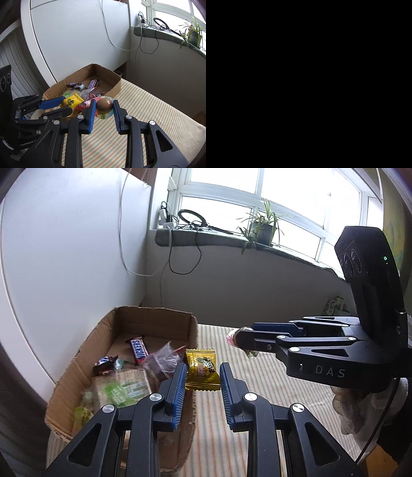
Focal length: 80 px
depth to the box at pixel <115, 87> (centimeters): 23.8
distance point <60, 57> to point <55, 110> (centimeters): 25.6
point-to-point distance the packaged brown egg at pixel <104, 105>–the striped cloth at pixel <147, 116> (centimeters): 17.8
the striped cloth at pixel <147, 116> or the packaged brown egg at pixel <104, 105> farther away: striped cloth
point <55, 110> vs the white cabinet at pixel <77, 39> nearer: point <55, 110>
